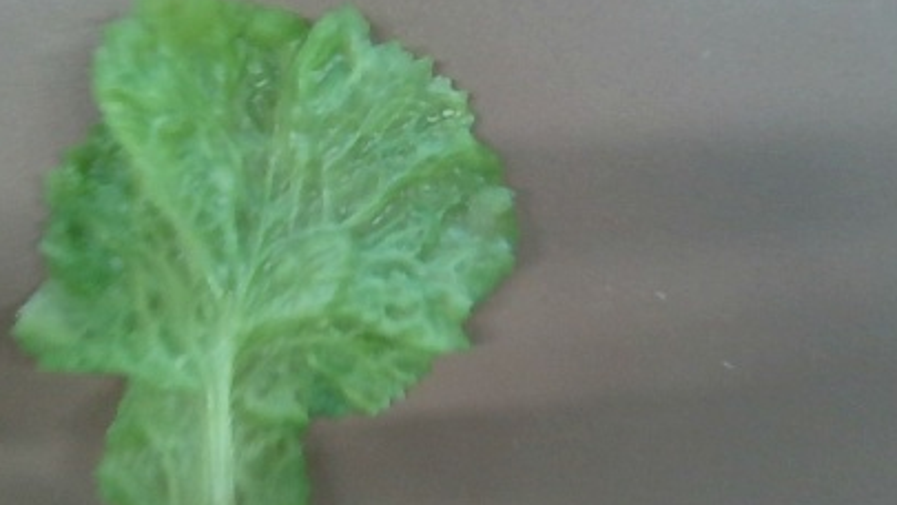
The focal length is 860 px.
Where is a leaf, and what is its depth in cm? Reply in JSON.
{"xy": [260, 402], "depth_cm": 21.8}
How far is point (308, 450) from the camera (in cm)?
23.9
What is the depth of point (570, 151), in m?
0.22
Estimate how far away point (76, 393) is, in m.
0.23
